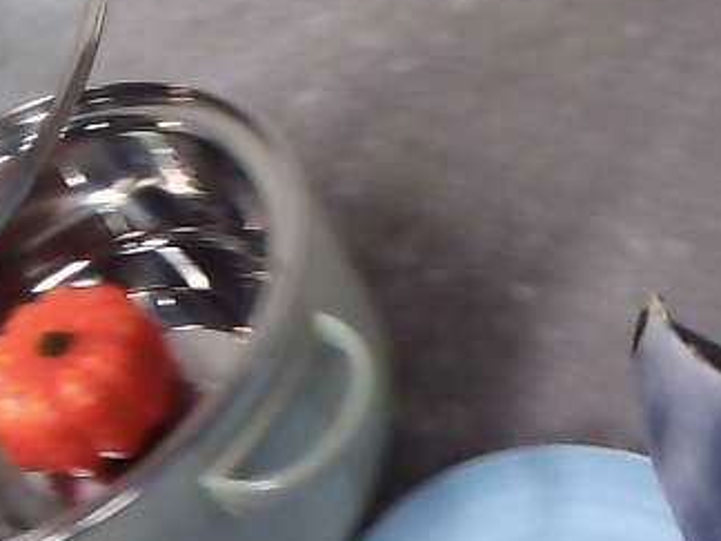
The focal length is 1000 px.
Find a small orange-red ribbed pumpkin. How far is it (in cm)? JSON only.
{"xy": [74, 375], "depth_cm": 39.6}
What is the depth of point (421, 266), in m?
0.511
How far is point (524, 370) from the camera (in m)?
0.449
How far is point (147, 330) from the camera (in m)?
0.425
